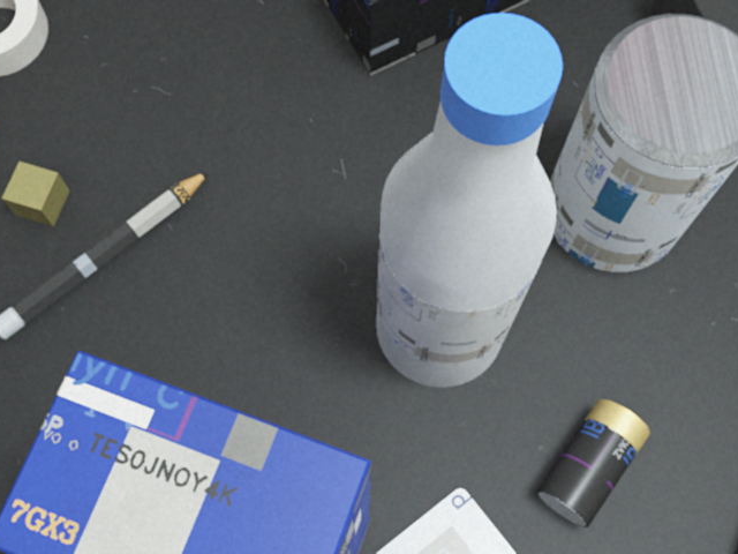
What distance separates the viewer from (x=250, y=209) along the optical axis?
49.8 cm

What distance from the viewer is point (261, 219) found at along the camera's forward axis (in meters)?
0.497

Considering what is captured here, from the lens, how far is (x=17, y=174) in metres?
0.482

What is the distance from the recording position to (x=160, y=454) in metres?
0.281

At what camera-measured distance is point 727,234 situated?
49.5cm

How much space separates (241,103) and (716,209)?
0.243m

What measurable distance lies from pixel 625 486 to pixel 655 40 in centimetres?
19.4

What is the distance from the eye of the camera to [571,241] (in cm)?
47.5

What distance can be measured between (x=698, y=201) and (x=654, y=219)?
0.019 metres

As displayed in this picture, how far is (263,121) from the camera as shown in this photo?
0.515 m

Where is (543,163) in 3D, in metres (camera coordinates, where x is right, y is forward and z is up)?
(0.087, 0.507, 0.057)

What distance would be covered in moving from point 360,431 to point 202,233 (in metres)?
0.125

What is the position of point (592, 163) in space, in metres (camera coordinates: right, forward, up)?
(0.090, 0.411, 0.046)

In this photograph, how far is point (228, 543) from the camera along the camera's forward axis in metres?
0.273

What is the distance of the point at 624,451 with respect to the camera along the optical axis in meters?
0.435

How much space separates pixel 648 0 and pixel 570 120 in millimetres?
85

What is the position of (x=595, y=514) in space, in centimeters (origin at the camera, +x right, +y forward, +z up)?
(9.6, 43.2, -10.1)

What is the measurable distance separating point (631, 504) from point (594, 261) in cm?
11.2
